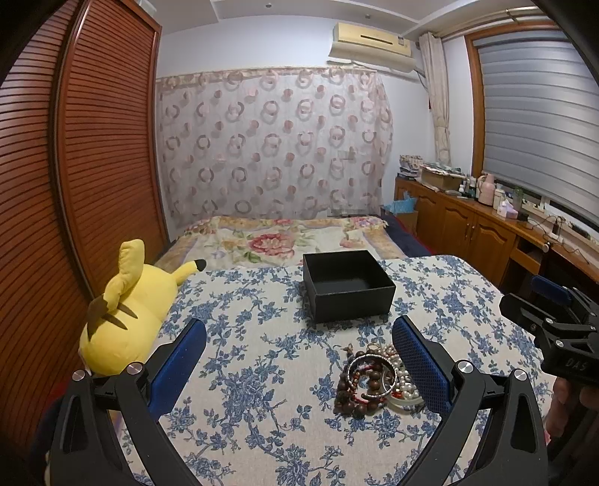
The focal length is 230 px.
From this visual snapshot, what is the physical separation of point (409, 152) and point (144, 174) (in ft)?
7.96

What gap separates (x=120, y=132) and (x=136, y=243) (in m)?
0.63

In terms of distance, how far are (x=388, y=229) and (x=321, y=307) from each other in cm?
126.2

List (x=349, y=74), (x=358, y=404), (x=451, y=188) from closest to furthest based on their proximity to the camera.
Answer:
1. (x=358, y=404)
2. (x=451, y=188)
3. (x=349, y=74)

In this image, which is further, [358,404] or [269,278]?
[269,278]

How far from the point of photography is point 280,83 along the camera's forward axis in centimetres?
170.2

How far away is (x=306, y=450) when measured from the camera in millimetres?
170

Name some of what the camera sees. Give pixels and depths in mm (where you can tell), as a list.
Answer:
- louvred wardrobe (94,149)
- yellow plush toy (127,318): 448 mm

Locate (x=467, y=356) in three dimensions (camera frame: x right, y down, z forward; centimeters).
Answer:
(25.0, 15.3, 25.1)

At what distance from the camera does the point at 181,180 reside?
197.1cm

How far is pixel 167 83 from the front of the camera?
148.8 cm

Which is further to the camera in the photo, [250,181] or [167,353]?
[250,181]

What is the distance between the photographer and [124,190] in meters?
0.79

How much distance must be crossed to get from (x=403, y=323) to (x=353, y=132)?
7.508 ft

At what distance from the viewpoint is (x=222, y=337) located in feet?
1.03

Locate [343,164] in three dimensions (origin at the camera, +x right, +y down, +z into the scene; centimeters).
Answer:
(43.8, -88.8, 211.4)

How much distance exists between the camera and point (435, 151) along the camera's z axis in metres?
1.93

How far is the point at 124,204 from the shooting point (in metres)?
0.81
